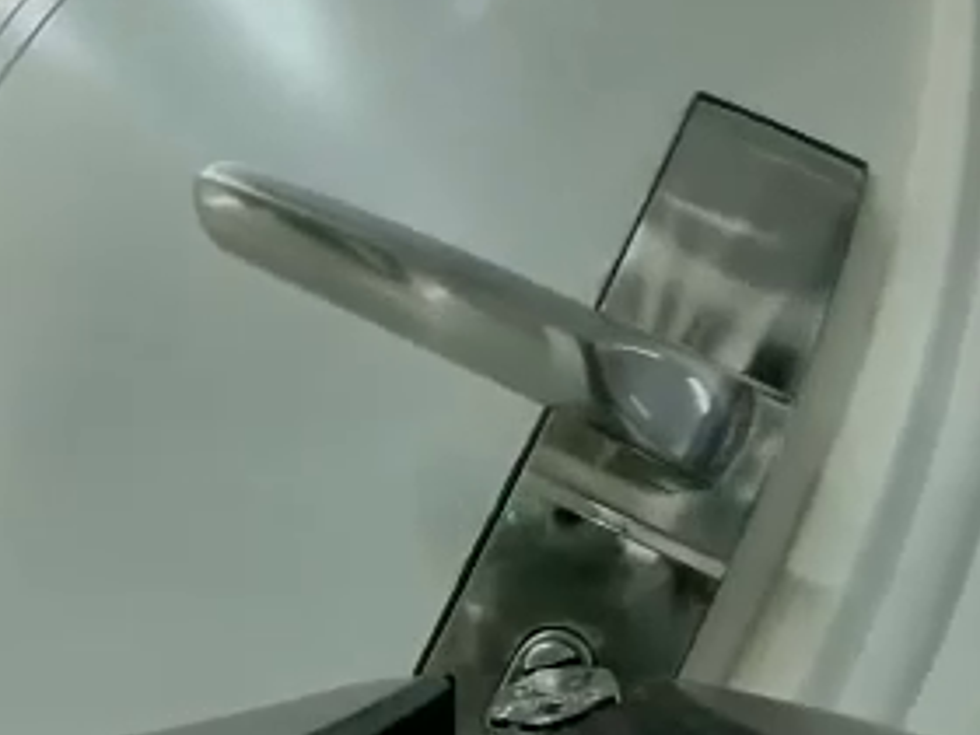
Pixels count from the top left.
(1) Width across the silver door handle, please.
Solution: 1.9 centimeters
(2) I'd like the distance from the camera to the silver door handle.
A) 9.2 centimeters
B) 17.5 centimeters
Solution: A
